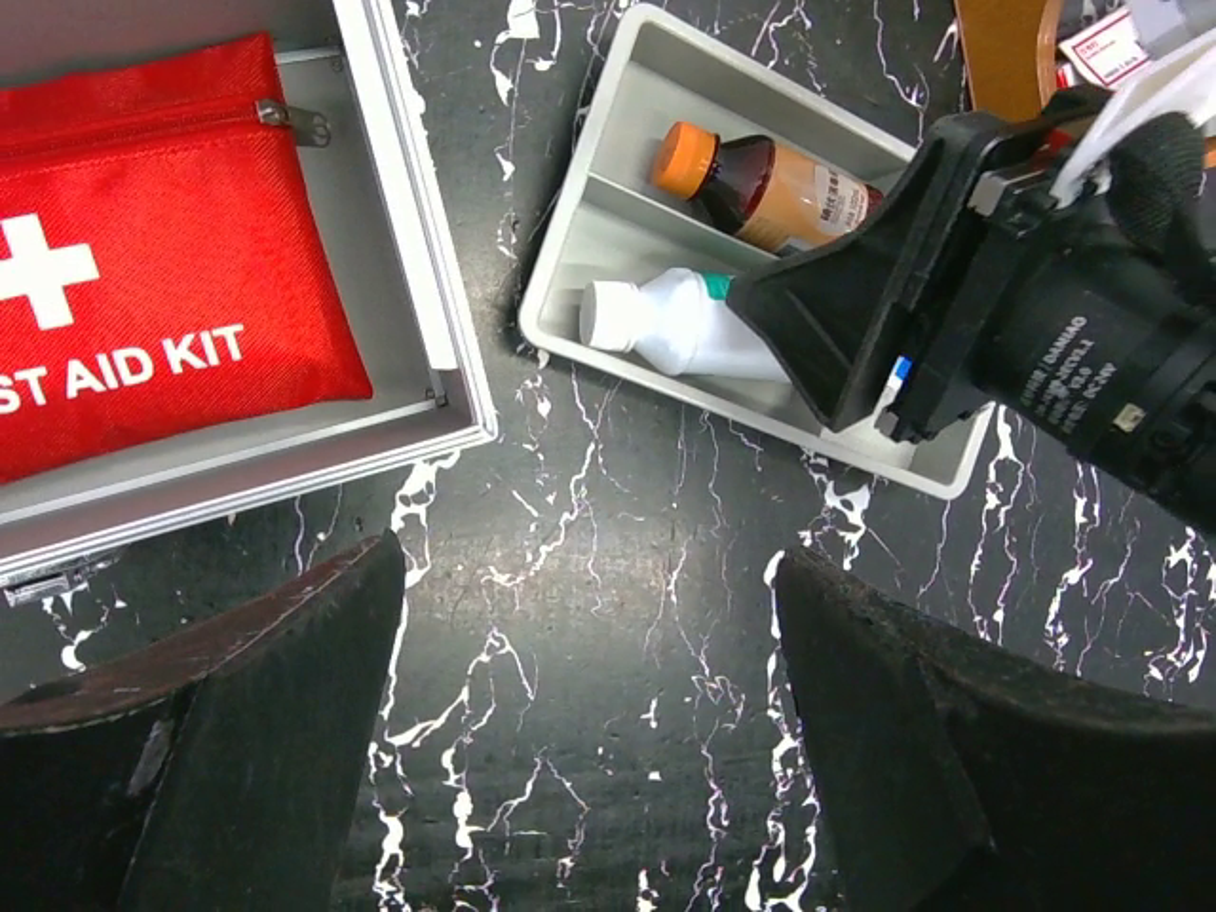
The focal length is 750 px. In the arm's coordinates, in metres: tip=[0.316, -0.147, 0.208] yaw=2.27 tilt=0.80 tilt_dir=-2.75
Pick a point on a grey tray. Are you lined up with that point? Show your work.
Grey tray: pixel (48, 502)
Going straight down, the gripper lands at: (465, 456)
Gap right in the picture: about -0.161 m
Gap up in the picture: about -0.012 m
Picture right, in the arm's axes = (cos(yaw), sin(yaw)) = (cos(2.27), sin(2.27)) = (-0.644, 0.765)
Picture up, in the arm's axes = (-sin(yaw), cos(yaw)) = (-0.765, -0.644)
Move = gap right * picture right + gap up * picture up = -0.161 * (-0.644, 0.765) + (-0.012) * (-0.765, -0.644) = (0.113, -0.115) m
Goal = tip + move = (0.316, -0.147) + (0.113, -0.115) = (0.429, -0.262) m
Distance to move = sqrt(0.113^2 + (-0.115)^2) = 0.161 m
Lined up (within 0.02 m)? 0.161 >= 0.02, so no
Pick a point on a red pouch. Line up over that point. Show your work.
Red pouch: pixel (171, 304)
Going straight down, the gripper lands at: (465, 456)
Gap right in the picture: about -0.106 m
Gap up in the picture: about 0.060 m
Picture right, in the arm's axes = (cos(yaw), sin(yaw)) = (cos(2.27), sin(2.27)) = (-0.644, 0.765)
Picture up, in the arm's axes = (-sin(yaw), cos(yaw)) = (-0.765, -0.644)
Move = gap right * picture right + gap up * picture up = -0.106 * (-0.644, 0.765) + 0.060 * (-0.765, -0.644) = (0.022, -0.120) m
Goal = tip + move = (0.316, -0.147) + (0.022, -0.120) = (0.338, -0.267) m
Distance to move = sqrt(0.022^2 + (-0.120)^2) = 0.122 m
Lined up already (within 0.02 m)? 0.122 >= 0.02, so no
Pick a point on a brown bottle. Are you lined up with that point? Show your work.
Brown bottle: pixel (766, 194)
Going straight down, the gripper lands at: (465, 456)
Gap right in the picture: about 0.118 m
Gap up in the picture: about 0.110 m
Picture right, in the arm's axes = (cos(yaw), sin(yaw)) = (cos(2.27), sin(2.27)) = (-0.644, 0.765)
Picture up, in the arm's axes = (-sin(yaw), cos(yaw)) = (-0.765, -0.644)
Move = gap right * picture right + gap up * picture up = 0.118 * (-0.644, 0.765) + 0.110 * (-0.765, -0.644) = (-0.160, 0.019) m
Goal = tip + move = (0.316, -0.147) + (-0.160, 0.019) = (0.156, -0.128) m
Distance to move = sqrt((-0.160)^2 + 0.019^2) = 0.161 m
Lined up (within 0.02 m)? 0.161 >= 0.02, so no
